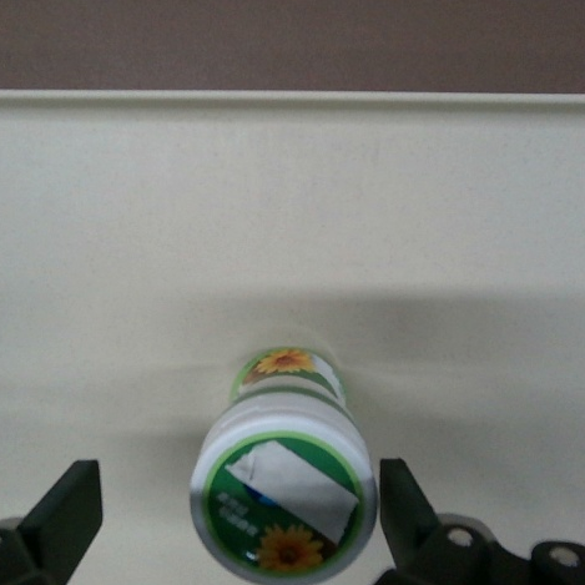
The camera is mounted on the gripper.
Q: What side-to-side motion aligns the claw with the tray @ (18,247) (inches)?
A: 4.2 in to the left
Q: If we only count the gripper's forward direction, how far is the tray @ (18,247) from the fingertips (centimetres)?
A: around 6.9 cm
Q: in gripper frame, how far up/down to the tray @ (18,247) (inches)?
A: 2.7 in up
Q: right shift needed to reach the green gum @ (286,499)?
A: yes
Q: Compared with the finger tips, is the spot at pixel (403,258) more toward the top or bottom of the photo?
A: top
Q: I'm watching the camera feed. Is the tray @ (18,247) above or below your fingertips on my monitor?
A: above
